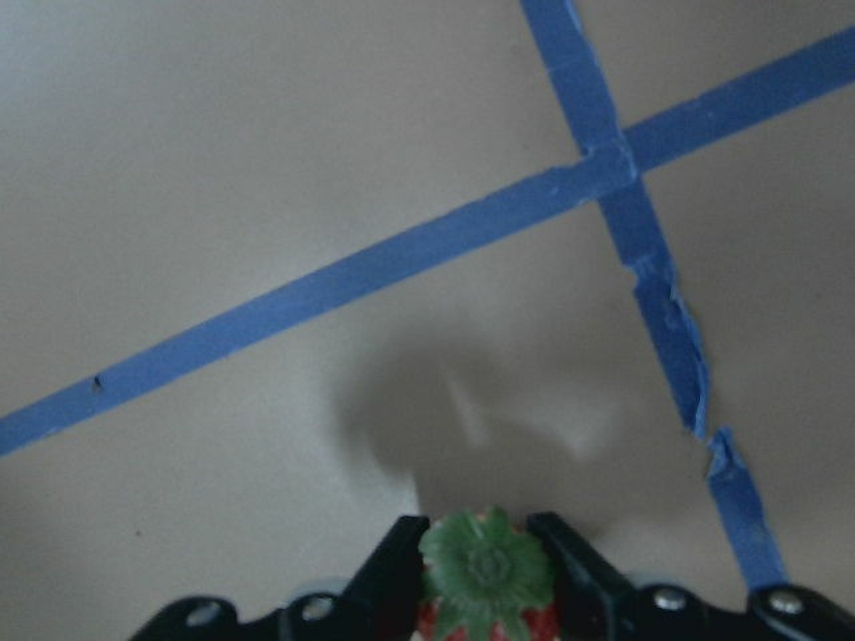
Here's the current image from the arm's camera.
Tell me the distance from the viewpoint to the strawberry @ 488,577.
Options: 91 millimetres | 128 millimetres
128 millimetres
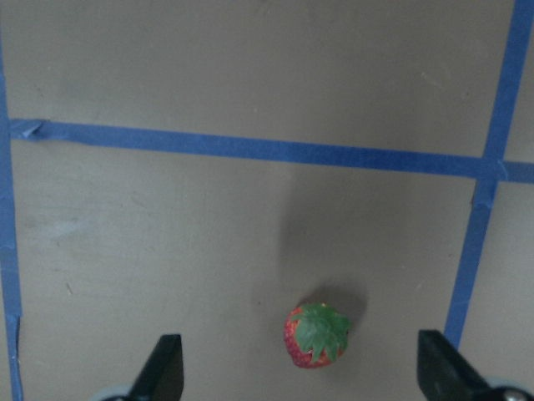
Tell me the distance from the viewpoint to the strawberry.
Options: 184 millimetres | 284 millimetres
184 millimetres
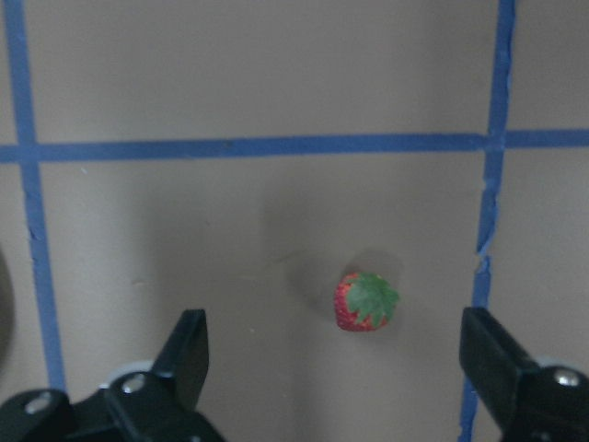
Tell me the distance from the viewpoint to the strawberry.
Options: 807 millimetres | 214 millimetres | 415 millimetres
214 millimetres
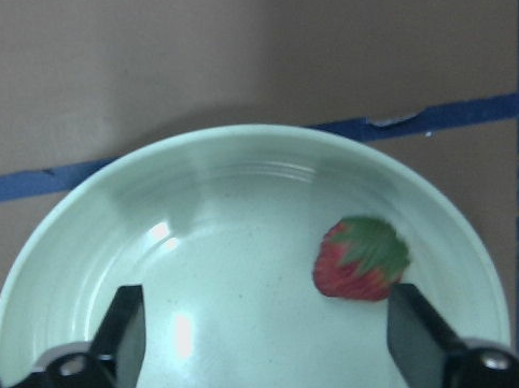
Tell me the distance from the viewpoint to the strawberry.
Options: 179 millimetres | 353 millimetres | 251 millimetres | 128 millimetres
179 millimetres
